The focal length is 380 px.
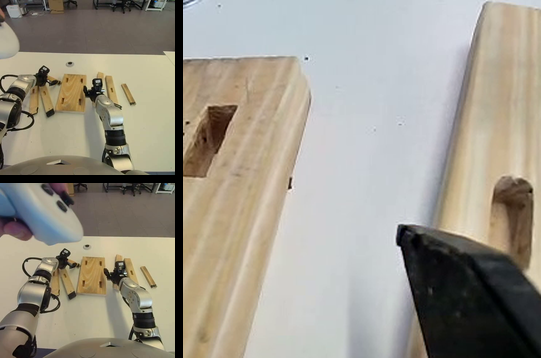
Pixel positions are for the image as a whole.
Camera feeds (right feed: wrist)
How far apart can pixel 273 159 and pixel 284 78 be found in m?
0.04

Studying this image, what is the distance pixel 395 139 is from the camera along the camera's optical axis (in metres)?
0.17

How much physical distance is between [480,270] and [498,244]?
66mm

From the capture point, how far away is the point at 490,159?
14.7cm

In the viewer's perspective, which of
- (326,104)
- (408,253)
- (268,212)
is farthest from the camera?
(326,104)

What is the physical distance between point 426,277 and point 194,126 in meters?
0.11

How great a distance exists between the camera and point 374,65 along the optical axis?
0.20 meters

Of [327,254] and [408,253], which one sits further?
[327,254]

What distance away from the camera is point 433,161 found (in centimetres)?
16.6

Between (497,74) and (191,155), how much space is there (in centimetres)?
13.1

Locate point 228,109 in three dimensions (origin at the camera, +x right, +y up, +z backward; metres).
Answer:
(-0.056, 0.030, -0.155)

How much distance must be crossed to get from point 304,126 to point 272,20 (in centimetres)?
10.2

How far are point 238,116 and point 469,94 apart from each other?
9.5 cm

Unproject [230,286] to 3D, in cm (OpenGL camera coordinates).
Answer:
(-3.8, -3.2, -10.6)

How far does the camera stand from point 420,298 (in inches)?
3.57

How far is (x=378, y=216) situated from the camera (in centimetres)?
15.1

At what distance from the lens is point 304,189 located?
0.525 feet

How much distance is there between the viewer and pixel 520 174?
0.466ft

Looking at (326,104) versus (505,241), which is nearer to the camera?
(505,241)

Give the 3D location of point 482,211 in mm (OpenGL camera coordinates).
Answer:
(38, -11, -133)

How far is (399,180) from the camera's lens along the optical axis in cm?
16.0

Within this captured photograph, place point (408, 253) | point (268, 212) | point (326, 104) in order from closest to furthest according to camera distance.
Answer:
point (408, 253) → point (268, 212) → point (326, 104)

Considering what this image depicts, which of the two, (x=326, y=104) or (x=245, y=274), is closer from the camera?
(x=245, y=274)
